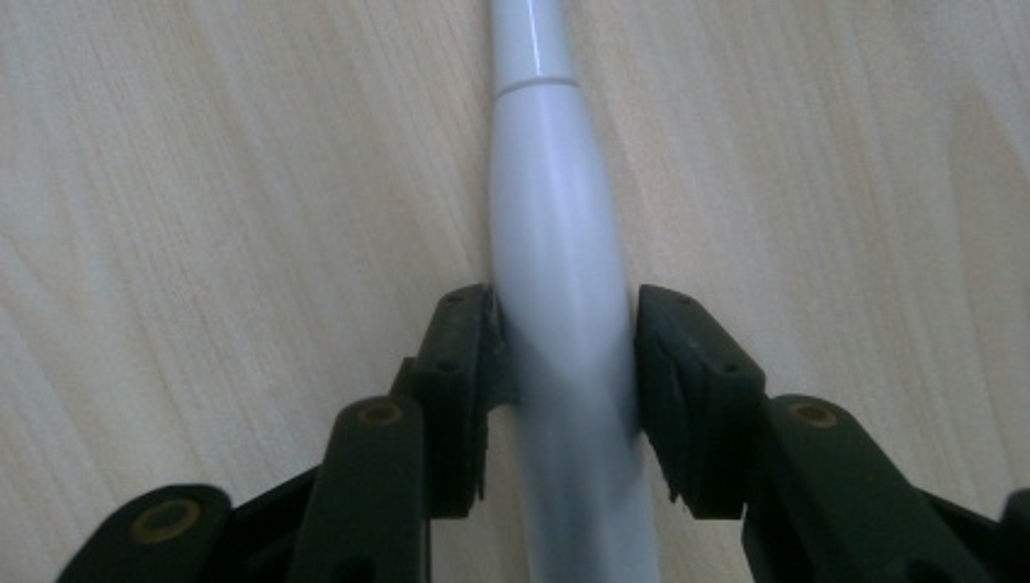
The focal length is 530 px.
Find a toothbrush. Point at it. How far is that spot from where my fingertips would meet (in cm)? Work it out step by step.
Where the fingertips would meet: pixel (555, 321), depth ≈ 11.2 cm
Toothbrush: pixel (559, 275), depth ≈ 8.5 cm
Ahead = object depth - fingertip depth = 8.5 - 11.2 = -2.7 cm
Right of the fingertips ≈ -0.1 cm
Down from the fingertips ≈ -0.9 cm
Distance = sqrt(ahead^2 + right^2 + down^2) = sqrt((-2.7)^2 + (-0.1)^2 + (-0.9)^2) = 2.8 cm
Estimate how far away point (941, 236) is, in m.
0.122
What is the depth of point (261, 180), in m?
0.114
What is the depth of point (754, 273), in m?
0.121
